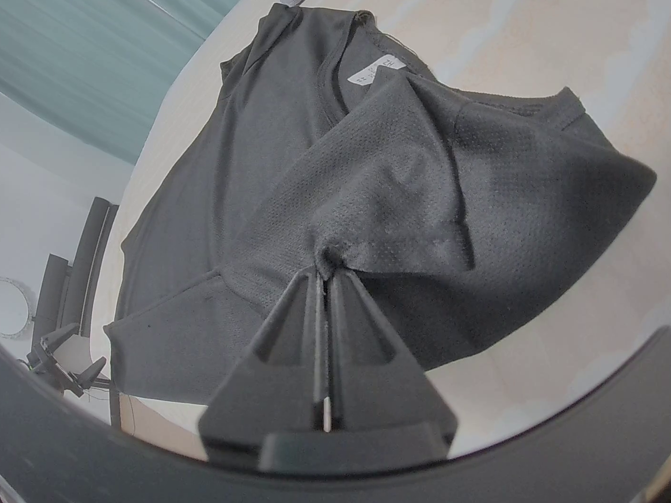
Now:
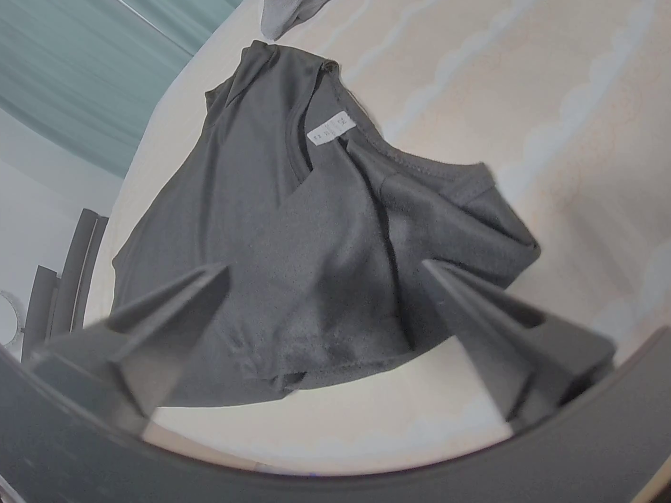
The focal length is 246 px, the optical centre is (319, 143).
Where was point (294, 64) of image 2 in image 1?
[321, 22]
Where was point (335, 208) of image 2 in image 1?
[392, 151]
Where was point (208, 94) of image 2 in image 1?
[223, 65]
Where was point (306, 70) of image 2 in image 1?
[335, 25]
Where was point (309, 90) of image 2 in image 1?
[341, 43]
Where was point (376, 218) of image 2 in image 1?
[451, 157]
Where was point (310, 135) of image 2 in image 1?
[352, 79]
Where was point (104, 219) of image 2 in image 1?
[115, 207]
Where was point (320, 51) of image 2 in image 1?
[350, 7]
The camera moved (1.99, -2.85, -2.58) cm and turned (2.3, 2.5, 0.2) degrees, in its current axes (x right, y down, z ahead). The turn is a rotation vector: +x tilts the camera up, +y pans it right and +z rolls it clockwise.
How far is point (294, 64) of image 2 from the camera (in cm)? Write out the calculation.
Same point in image 1: (321, 22)
Lens distortion: too large to triangulate
Estimated depth ≈ 27.8 cm
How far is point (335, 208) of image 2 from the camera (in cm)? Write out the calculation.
Same point in image 1: (392, 151)
Lens distortion: small
Without the rotation = (392, 151) rotated by (-2.3, -2.5, -0.2) degrees = (381, 161)
Parallax in y = 161 - 208 = -47 px
Pixels from centre = 161 - 143 = 18 px
Depth = (focal length × move down - pixels from centre × move ahead) / parallax = (246 × (-2.85) - 18 × (-2.58)) / (-47) = (-701.1 - (-46.44)) / (-47) = -654.66 / (-47) = 13.9 cm
